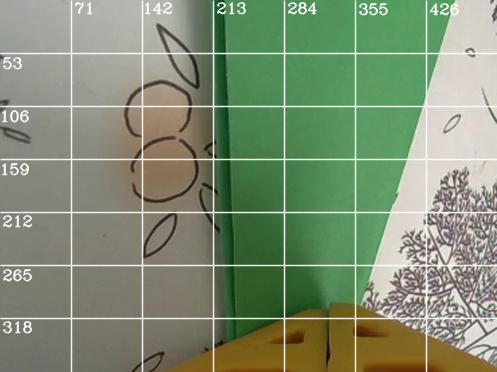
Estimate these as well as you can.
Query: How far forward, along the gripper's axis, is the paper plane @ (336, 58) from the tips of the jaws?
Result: Roughly 0.008 metres ahead of the tips.
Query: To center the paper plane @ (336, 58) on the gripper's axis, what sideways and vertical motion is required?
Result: 0.001 metres right and 0.048 metres up.
